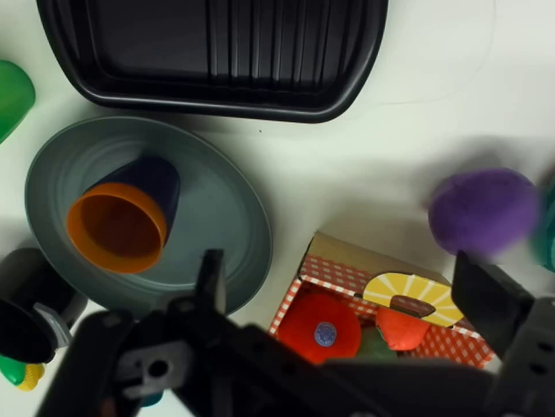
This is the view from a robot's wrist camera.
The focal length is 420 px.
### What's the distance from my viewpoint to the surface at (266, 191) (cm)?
41.5 cm.

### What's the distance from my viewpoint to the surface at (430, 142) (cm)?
37.2 cm.

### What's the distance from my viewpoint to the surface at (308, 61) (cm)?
34.1 cm.

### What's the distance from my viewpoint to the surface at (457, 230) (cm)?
35.0 cm.

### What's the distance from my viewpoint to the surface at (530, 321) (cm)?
10.8 cm.

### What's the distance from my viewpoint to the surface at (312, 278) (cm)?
33.7 cm.

